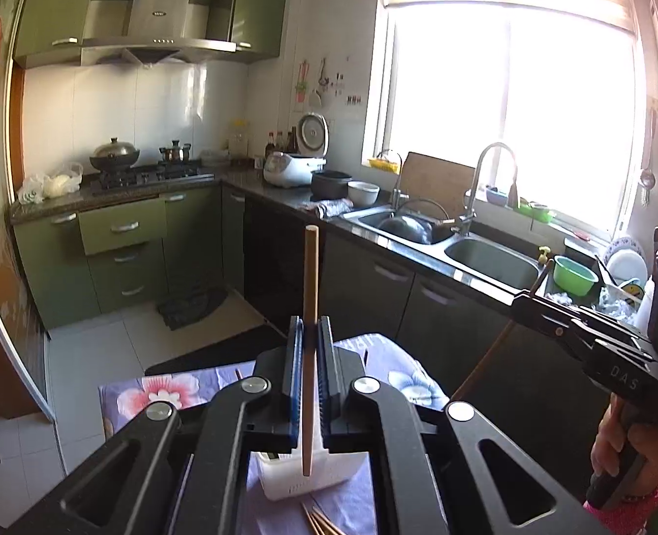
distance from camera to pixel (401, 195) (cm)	139
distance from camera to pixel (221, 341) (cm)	156
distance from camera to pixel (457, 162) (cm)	126
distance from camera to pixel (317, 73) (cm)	162
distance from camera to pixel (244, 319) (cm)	175
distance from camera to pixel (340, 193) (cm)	137
